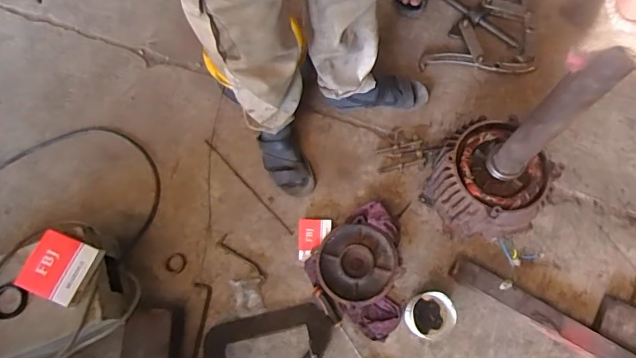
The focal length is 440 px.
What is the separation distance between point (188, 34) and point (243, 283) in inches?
27.65

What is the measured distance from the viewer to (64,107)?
1222 millimetres

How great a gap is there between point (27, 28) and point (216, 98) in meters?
0.575

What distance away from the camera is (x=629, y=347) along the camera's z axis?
96.2 centimetres

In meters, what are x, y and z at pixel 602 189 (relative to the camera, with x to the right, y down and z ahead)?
(0.733, 0.028, 1.099)

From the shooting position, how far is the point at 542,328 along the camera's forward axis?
98.0 cm

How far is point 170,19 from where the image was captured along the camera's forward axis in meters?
1.265

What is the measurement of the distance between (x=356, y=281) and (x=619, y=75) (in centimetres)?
70.4

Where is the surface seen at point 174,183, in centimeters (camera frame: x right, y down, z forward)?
(-35.9, 1.0, 114.7)

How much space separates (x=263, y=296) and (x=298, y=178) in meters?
0.291

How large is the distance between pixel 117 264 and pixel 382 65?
79.9cm

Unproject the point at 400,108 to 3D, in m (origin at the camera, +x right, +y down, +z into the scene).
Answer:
(0.220, -0.187, 1.154)

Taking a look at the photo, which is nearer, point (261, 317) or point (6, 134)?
point (261, 317)

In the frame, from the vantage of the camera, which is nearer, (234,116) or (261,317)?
(261,317)

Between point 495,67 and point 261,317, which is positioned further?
point 495,67

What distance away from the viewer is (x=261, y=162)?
1.161m

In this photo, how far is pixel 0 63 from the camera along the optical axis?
1267mm

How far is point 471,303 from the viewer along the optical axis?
1.043 meters

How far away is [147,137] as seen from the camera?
3.853 ft

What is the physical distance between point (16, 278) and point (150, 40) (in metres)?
0.673

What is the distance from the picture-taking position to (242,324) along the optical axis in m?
1.039
